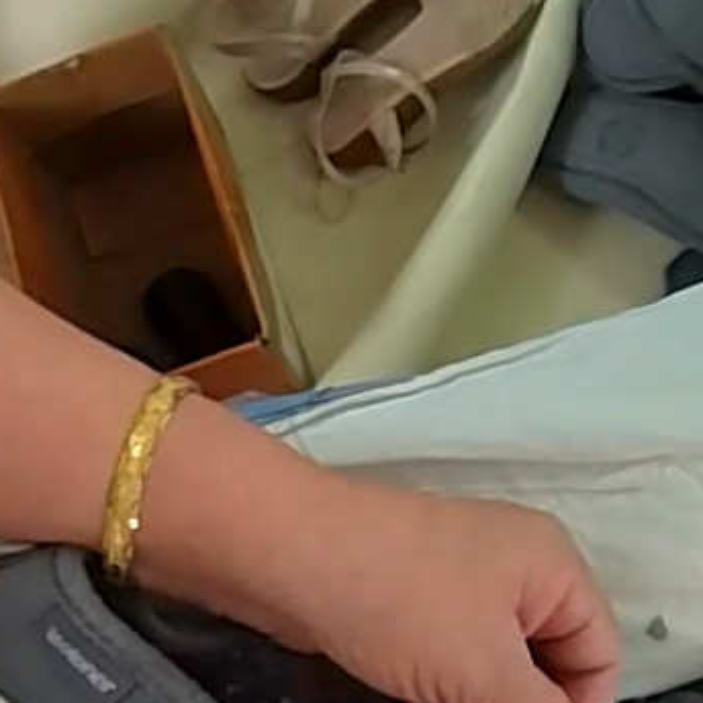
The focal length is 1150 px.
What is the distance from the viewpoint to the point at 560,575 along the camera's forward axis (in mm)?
319

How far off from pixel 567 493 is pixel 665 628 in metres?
0.06

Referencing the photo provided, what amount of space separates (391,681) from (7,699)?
0.340 ft

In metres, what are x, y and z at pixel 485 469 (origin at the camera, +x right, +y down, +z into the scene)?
(0.045, 0.040, 0.379)

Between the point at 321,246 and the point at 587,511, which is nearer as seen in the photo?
the point at 587,511

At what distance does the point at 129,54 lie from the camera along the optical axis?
0.77 meters

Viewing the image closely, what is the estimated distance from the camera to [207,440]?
1.029ft

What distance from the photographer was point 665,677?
39.5 centimetres

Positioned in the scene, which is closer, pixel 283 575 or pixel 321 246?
pixel 283 575

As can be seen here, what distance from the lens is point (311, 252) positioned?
2.990 feet

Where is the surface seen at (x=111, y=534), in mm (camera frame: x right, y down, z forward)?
(-63, 49, 310)

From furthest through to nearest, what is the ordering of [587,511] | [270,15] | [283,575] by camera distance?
1. [270,15]
2. [587,511]
3. [283,575]

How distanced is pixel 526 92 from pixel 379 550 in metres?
0.57

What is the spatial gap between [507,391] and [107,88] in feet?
1.59

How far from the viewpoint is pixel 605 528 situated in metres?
0.37

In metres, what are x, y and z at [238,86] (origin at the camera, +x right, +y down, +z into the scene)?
(-0.084, -0.201, 0.911)

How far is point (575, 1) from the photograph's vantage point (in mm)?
801

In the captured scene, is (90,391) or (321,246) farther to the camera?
(321,246)

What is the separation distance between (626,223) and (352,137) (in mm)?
211

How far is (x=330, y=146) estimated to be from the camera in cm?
87.1

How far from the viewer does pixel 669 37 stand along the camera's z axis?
748 millimetres

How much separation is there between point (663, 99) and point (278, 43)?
0.28 metres

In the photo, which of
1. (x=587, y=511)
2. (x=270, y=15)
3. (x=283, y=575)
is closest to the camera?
(x=283, y=575)
